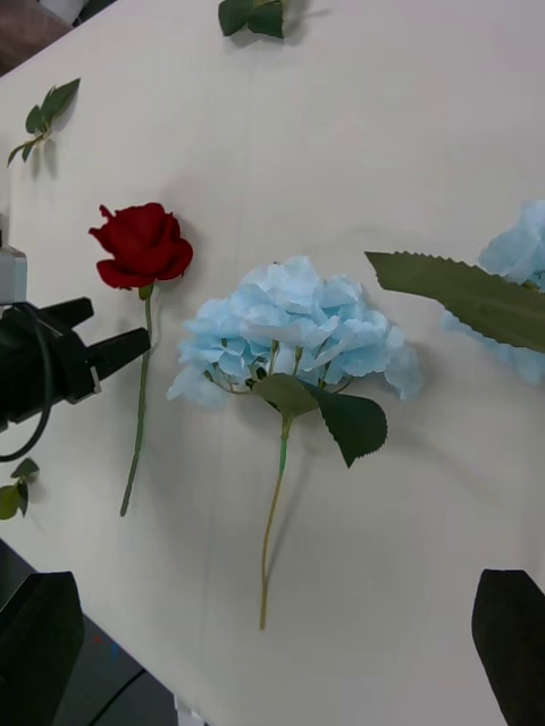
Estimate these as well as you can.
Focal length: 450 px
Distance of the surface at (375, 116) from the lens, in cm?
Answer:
The surface at (375, 116) sits about 31 cm away.
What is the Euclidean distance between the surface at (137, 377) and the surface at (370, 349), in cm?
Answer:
About 29 cm, straight-line.
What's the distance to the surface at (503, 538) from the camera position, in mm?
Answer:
It's about 258 mm away.
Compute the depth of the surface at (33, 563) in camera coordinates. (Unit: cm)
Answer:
Roughly 63 cm.
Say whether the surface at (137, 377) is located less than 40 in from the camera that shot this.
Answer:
Yep.
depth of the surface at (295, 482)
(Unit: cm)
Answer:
It's roughly 35 cm from the lens.
